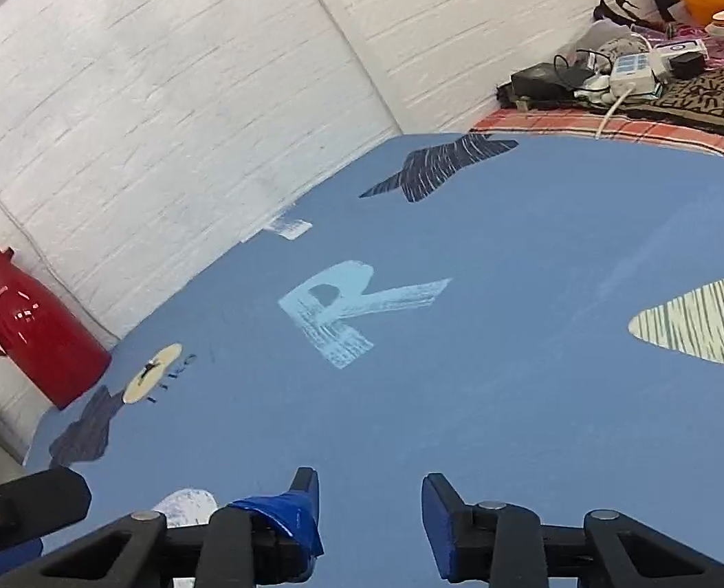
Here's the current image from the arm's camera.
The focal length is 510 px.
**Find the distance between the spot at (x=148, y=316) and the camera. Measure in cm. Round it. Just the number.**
89

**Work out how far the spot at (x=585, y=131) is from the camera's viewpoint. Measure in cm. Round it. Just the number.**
73

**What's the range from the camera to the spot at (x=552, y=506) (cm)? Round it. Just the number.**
21

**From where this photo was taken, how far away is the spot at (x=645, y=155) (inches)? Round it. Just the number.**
16

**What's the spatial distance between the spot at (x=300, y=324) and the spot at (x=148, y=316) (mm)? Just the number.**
511

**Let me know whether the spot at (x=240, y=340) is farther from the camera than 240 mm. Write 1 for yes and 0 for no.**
1

